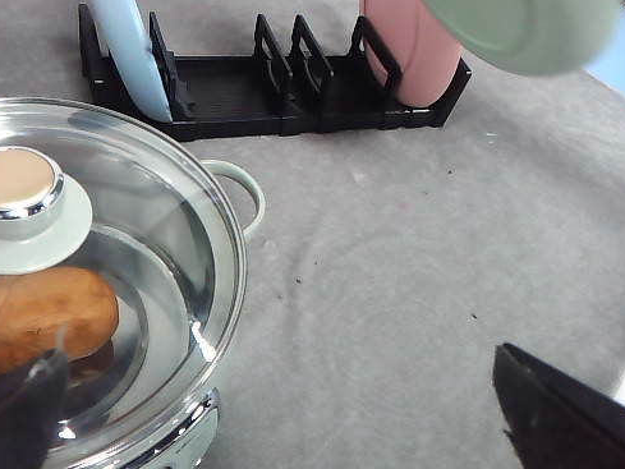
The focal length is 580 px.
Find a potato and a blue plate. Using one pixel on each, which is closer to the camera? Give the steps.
Potato: at (9, 320), depth ≈ 33.2 cm
Blue plate: at (120, 24), depth ≈ 46.4 cm
Compare the depths: 33.2 < 46.4
Closer: potato
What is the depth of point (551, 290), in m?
0.578
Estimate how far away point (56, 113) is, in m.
0.387
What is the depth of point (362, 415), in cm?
44.7
